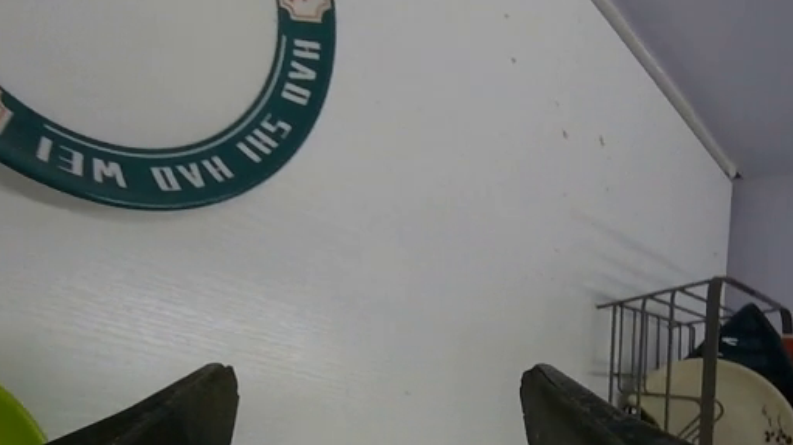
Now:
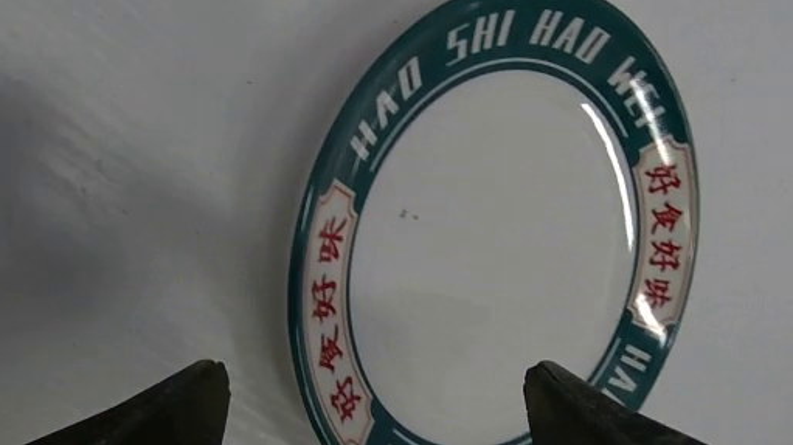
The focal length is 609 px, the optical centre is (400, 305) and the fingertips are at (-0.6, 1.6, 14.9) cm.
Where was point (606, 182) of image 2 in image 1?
out of view
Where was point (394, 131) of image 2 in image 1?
out of view
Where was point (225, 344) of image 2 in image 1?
out of view
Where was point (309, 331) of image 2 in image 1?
out of view
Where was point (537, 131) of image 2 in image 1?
out of view
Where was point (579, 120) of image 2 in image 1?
out of view
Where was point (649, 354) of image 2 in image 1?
[318, 42]
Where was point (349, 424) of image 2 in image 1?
out of view
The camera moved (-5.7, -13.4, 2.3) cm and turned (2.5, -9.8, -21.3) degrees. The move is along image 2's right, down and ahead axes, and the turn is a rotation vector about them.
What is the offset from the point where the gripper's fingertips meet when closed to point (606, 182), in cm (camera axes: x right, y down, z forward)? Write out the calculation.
Same point in image 1: out of view, so can't triangulate
Depth by eye ≈ 25.0 cm
Right of the camera = (x - centre x) * depth / focal length = (606 - 400) * 25.0 / 609 = 8.5 cm
Down from the camera = (y - centre y) * depth / focal length = (182 - 305) * 25.0 / 609 = -5.0 cm
Offset = (right, down, depth) - fingertips = (8.5, -5.0, 25.0) - (-0.6, 1.6, 14.9) = (9.1, -6.6, 10.1) cm
Between the fingers? no
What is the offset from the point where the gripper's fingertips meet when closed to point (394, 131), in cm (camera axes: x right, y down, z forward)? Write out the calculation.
Same point in image 1: out of view, so can't triangulate
Depth by eye ≈ 18.6 cm
Right of the camera = (x - centre x) * depth / focal length = (394 - 400) * 18.6 / 609 = -0.2 cm
Down from the camera = (y - centre y) * depth / focal length = (131 - 305) * 18.6 / 609 = -5.3 cm
Offset = (right, down, depth) - fingertips = (-0.2, -5.3, 18.6) - (-0.6, 1.6, 14.9) = (0.4, -6.9, 3.7) cm
Between the fingers? no
